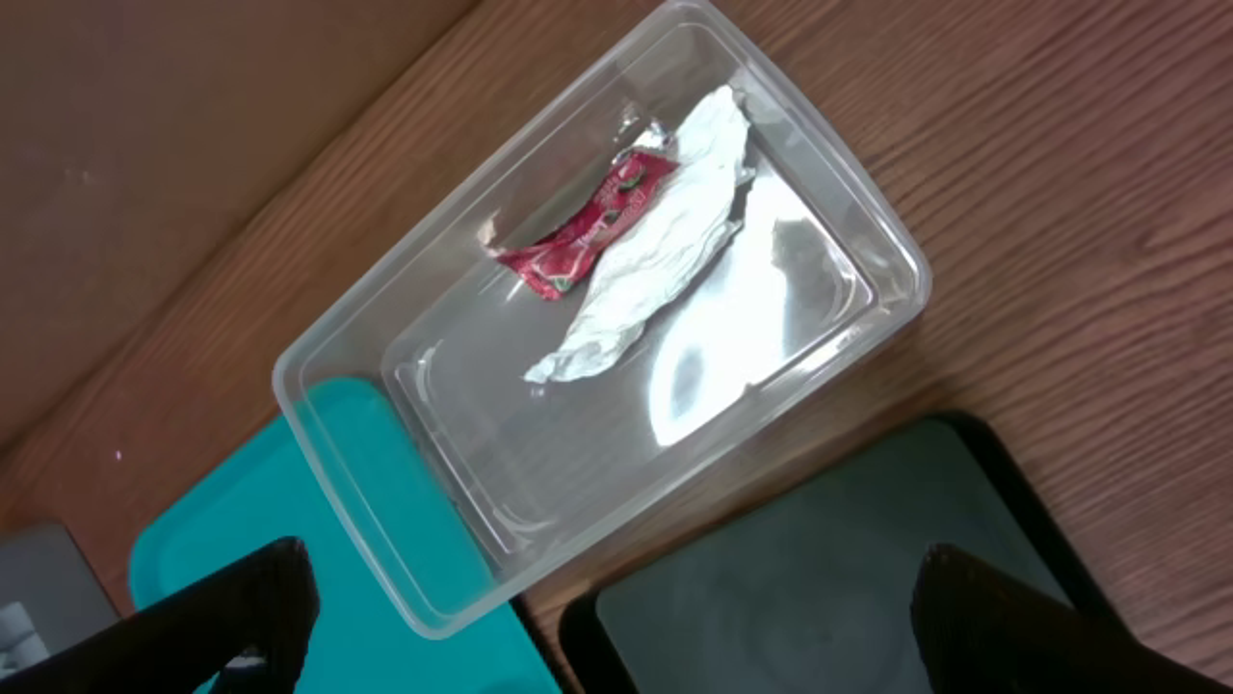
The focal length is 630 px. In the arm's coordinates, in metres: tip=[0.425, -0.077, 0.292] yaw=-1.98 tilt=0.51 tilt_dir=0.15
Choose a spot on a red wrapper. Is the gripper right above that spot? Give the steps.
Red wrapper: pixel (550, 263)
Where the gripper would land: (749, 401)
Gap right in the picture ≈ -0.120 m
Gap up in the picture ≈ 0.084 m
Picture right, in the arm's axes = (cos(yaw), sin(yaw)) = (cos(-1.98), sin(-1.98)) = (-0.398, -0.917)
Picture up, in the arm's axes = (-sin(yaw), cos(yaw)) = (0.917, -0.398)
Move = gap right × picture right + gap up × picture up = -0.120 × (-0.398, -0.917) + 0.084 × (0.917, -0.398) = (0.125, 0.077) m
Target = tip + move = (0.425, -0.077) + (0.125, 0.077) = (0.550, 0.000) m
Distance to move = √(0.125² + 0.077²) = 0.147 m
Lined up (within 0.02 m)? 0.147 ≥ 0.02, so no
